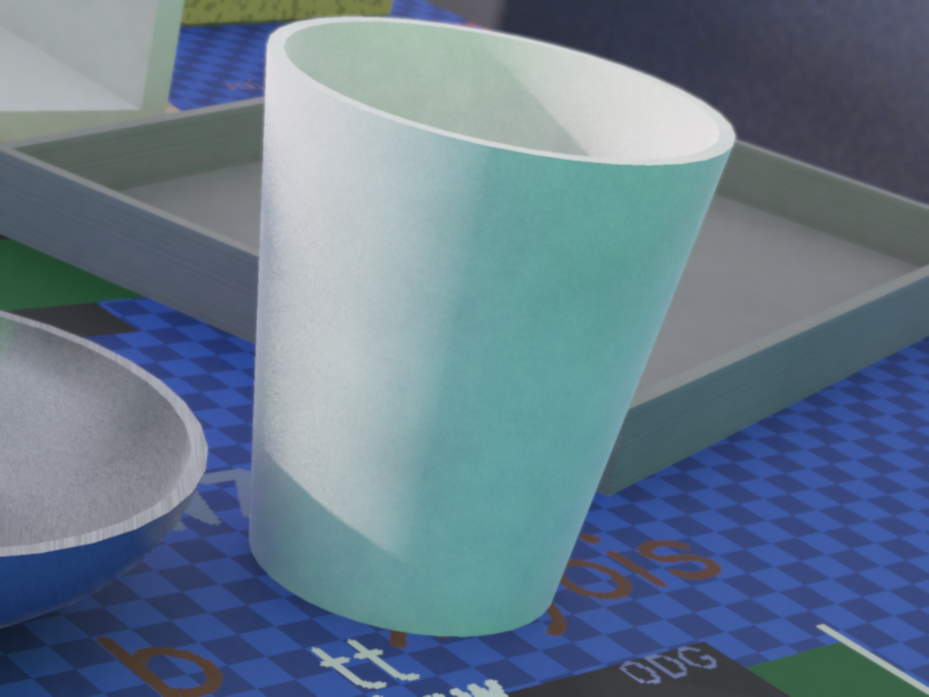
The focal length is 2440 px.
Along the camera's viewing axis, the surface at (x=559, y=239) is 42.0 cm out.
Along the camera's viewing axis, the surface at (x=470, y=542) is 44.9 cm out.
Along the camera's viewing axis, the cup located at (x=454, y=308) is 42.5 cm out.
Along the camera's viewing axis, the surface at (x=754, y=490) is 55.8 cm out.
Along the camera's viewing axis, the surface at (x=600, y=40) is 109.0 cm out.
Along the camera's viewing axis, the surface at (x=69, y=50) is 74.1 cm out.
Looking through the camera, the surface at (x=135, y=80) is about 71.4 cm away.
